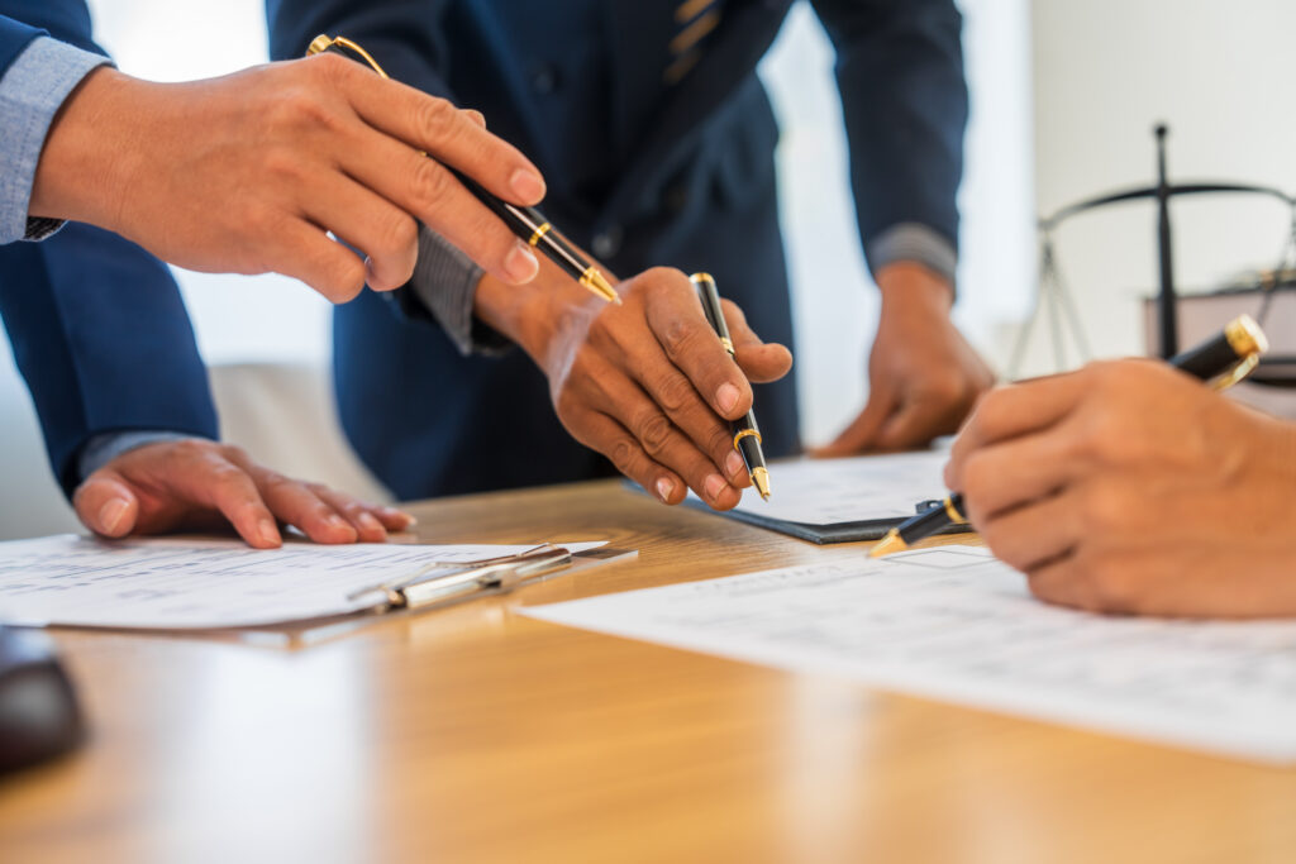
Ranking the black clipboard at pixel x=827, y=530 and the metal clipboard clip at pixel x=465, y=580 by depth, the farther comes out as the black clipboard.
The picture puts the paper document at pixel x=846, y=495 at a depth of 0.778 metres.
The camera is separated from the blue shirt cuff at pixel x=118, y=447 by 0.848 metres.
